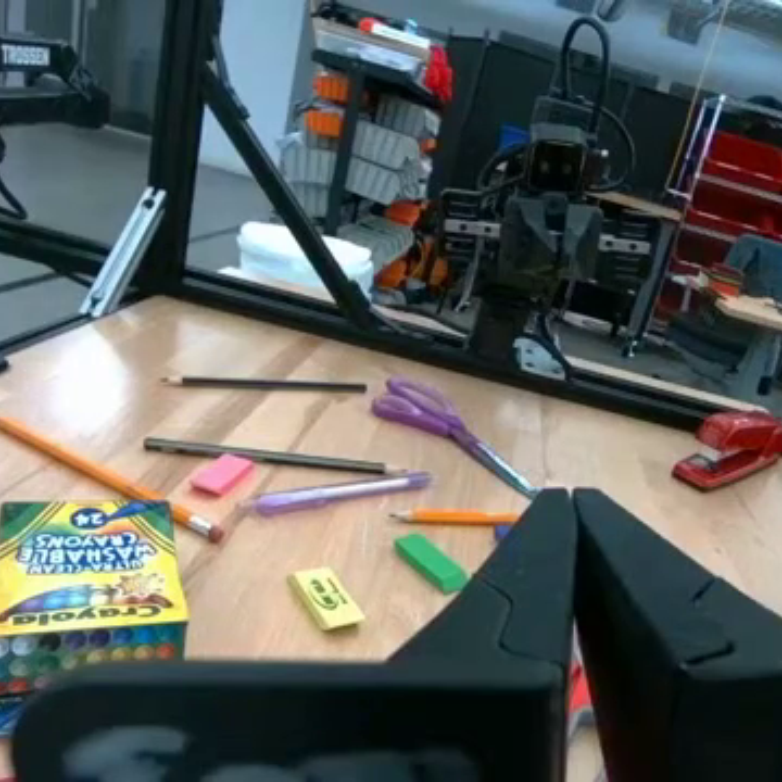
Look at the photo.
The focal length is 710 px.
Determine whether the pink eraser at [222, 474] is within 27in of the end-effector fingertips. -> Yep
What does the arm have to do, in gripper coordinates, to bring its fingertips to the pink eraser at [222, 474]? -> Left by 7.2in, down by 5.7in and forward by 11.5in
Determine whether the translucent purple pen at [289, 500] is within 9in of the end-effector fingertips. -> Nope
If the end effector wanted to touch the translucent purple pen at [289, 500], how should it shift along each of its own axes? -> Left by 5.4in, down by 6.1in and forward by 11.0in
